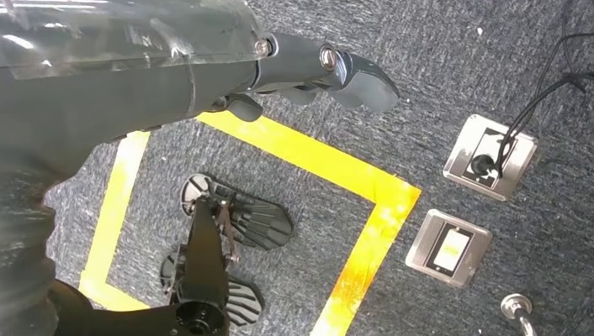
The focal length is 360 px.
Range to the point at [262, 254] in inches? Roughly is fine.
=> 29
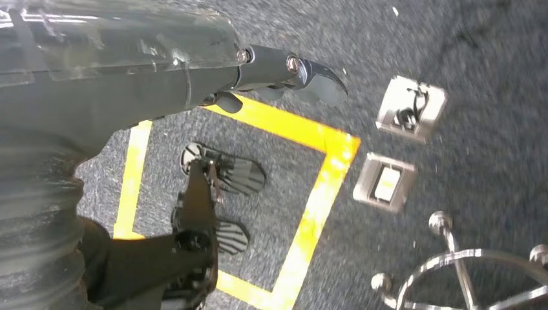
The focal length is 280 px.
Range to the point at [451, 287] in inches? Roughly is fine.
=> 26
